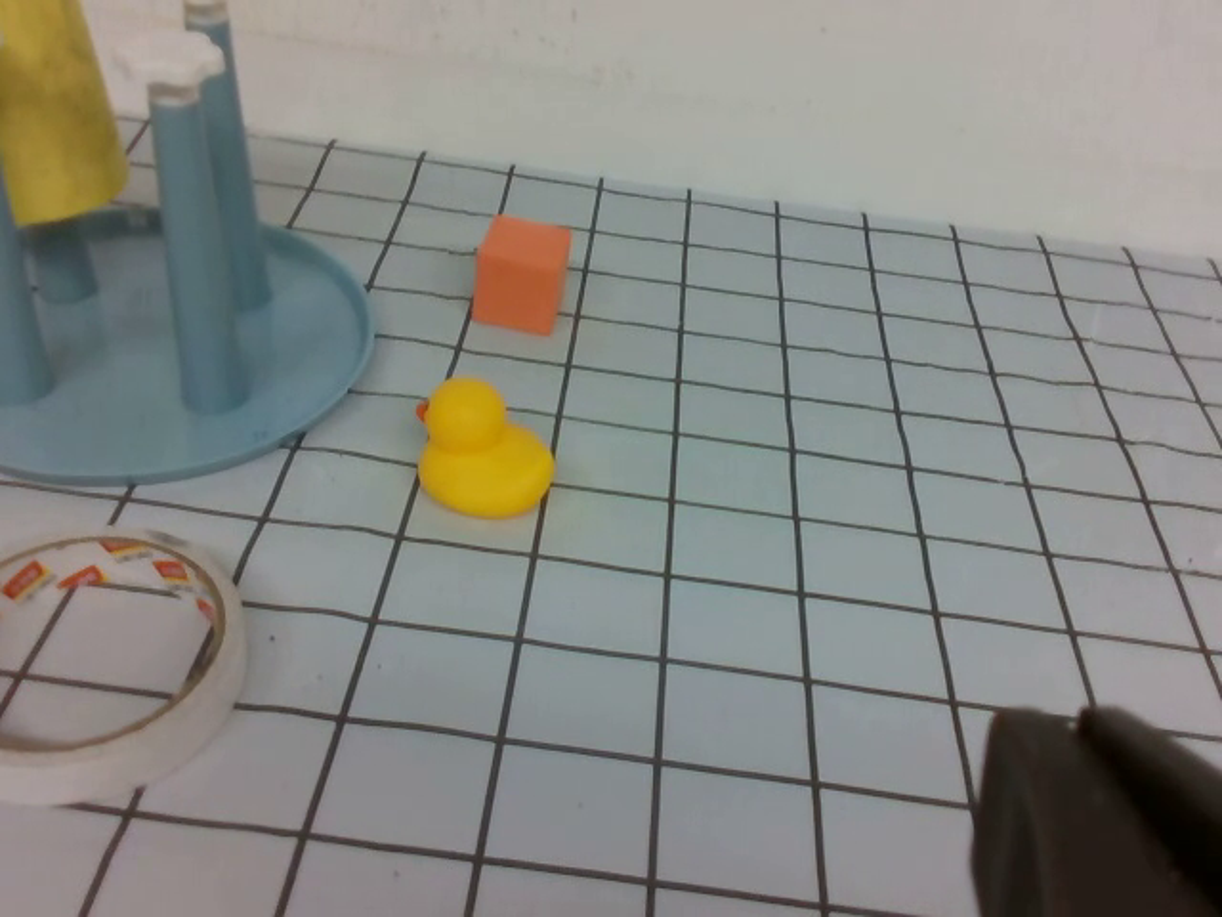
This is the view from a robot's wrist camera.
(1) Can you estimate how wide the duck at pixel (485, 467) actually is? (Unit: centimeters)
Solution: 5.4 cm.
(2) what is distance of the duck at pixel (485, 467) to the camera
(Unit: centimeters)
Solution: 41.4 cm.
